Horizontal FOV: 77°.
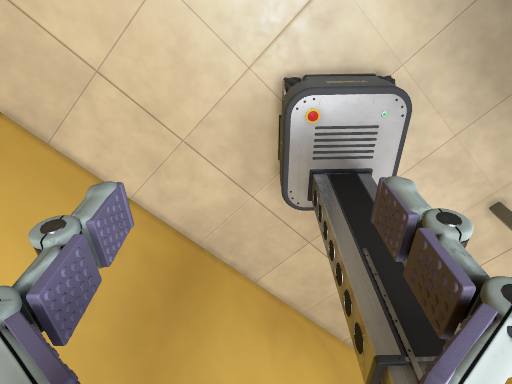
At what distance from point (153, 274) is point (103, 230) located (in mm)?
1276

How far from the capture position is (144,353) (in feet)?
3.468

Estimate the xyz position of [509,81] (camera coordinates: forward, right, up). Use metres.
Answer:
(1.220, 0.966, 0.421)

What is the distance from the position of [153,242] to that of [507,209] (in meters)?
1.600

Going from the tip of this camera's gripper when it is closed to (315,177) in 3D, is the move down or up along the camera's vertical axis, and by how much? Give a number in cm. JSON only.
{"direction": "up", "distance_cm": 5.4}

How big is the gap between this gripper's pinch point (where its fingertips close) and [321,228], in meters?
0.890

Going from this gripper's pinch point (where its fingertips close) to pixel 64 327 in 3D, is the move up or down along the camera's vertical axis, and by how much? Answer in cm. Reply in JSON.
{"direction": "down", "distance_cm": 3.6}

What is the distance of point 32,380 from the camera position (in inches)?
2.54

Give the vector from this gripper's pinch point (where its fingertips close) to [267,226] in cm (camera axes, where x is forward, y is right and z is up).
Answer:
(143.5, 5.8, -16.6)

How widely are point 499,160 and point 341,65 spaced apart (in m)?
0.844

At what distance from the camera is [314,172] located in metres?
1.126

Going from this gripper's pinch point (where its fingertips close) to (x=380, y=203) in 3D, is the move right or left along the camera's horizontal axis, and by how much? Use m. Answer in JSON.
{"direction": "right", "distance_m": 0.054}

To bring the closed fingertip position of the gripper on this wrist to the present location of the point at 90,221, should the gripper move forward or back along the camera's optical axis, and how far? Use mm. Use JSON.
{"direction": "back", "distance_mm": 30}

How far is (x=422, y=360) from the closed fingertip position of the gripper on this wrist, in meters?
0.577

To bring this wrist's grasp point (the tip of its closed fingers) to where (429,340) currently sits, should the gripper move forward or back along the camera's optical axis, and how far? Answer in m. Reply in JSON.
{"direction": "forward", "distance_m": 0.441}

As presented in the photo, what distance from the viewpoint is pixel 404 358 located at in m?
0.551

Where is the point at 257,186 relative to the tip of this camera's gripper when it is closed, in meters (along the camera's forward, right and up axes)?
(1.314, 0.009, 0.029)

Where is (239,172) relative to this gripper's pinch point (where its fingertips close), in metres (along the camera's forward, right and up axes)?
(1.275, -0.071, 0.090)

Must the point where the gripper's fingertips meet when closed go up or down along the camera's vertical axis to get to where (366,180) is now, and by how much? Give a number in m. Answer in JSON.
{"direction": "up", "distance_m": 0.042}

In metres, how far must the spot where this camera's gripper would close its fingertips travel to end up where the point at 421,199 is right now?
0.067
